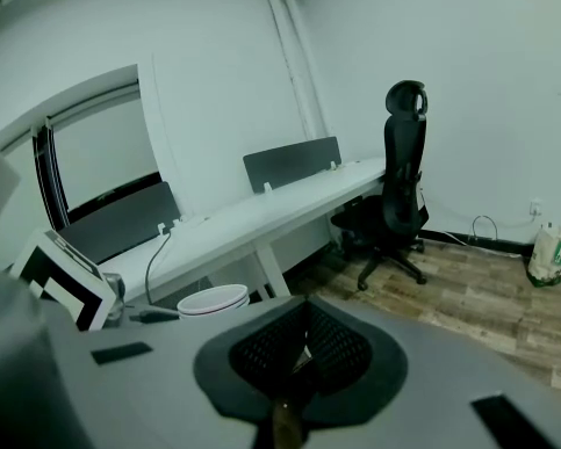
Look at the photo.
Query: please estimate depth for the spot at [459, 198]
A rough figure will do. Write numbers in words.
Result: eighty-seven centimetres
Query: please estimate depth for the spot at [283, 173]
A rough figure will do. Write numbers in words.
Result: one hundred fourteen centimetres
Query: please estimate depth for the spot at [362, 283]
A rough figure will do. Write numbers in words.
Result: one hundred five centimetres
Query: please estimate depth for the spot at [243, 99]
A rough figure will do. Write numbers in words.
Result: one hundred three centimetres
Query: please estimate depth for the spot at [196, 188]
A rough figure will do. Write numbers in words.
Result: one hundred one centimetres
Query: please estimate depth for the spot at [418, 132]
A rough figure will do. Write numbers in words.
Result: seventy-three centimetres
